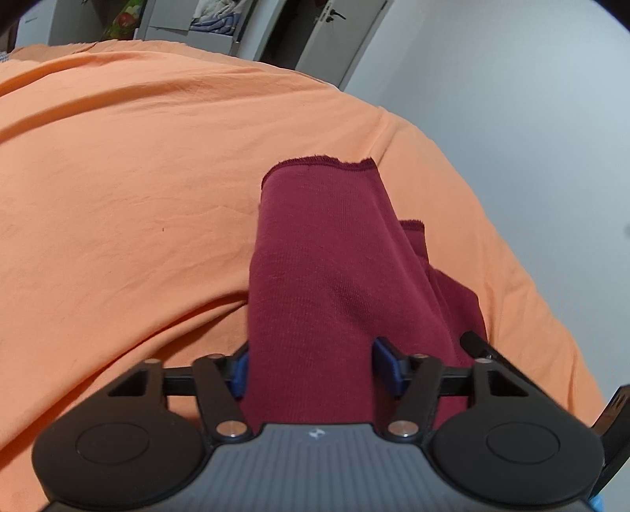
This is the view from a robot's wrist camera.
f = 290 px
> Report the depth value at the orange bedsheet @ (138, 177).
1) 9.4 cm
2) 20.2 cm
2) 20.2 cm
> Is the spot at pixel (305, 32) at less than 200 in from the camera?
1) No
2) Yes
2) Yes
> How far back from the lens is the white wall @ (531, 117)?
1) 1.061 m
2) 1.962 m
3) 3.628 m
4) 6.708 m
1) 1.061 m
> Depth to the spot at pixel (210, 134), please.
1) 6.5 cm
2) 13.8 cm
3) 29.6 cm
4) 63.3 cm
3) 29.6 cm
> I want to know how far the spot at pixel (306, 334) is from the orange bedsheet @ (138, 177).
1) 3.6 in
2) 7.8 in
2) 7.8 in
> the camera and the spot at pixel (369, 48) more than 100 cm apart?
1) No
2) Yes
2) Yes
